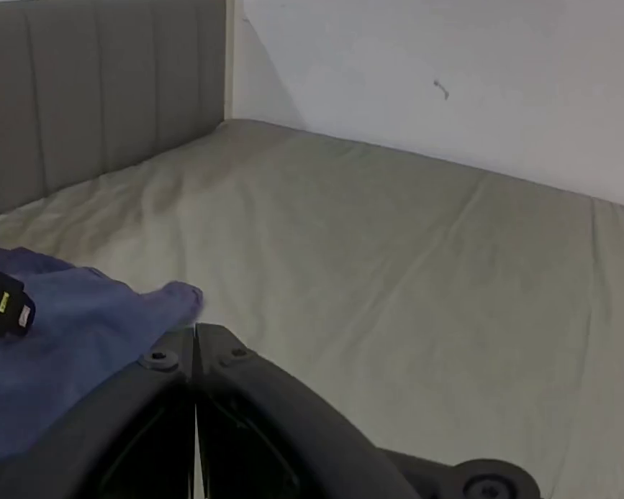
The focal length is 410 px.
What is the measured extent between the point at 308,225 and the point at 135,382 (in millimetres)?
592

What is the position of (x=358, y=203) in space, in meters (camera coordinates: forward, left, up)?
(0.756, -0.086, 0.081)

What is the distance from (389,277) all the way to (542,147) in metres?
0.608

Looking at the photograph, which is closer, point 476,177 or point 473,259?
point 473,259

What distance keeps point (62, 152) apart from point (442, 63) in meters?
0.850

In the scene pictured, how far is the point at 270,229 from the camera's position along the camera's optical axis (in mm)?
640

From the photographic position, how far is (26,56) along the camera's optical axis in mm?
461

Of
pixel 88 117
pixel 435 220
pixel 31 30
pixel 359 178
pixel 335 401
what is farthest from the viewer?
pixel 359 178

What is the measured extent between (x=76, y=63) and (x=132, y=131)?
0.200m

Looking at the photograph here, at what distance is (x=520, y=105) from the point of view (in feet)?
2.833

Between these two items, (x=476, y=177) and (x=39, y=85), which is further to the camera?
(x=476, y=177)

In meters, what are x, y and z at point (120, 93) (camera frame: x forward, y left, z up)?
(0.666, 0.355, 0.289)

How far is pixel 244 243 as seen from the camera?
0.596 metres

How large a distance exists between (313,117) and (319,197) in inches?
16.12

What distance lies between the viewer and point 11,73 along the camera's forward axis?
0.447m

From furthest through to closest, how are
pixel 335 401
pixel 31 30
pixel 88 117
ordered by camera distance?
pixel 88 117 > pixel 31 30 > pixel 335 401

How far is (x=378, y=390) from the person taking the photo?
40.7cm

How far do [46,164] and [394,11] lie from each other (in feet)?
2.752

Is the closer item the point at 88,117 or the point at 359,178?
the point at 88,117

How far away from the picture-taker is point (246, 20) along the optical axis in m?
1.005

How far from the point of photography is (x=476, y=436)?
36.6cm

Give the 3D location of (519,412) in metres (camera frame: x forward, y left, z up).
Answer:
(0.392, -0.224, -0.178)

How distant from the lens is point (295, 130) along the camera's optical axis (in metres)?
1.114
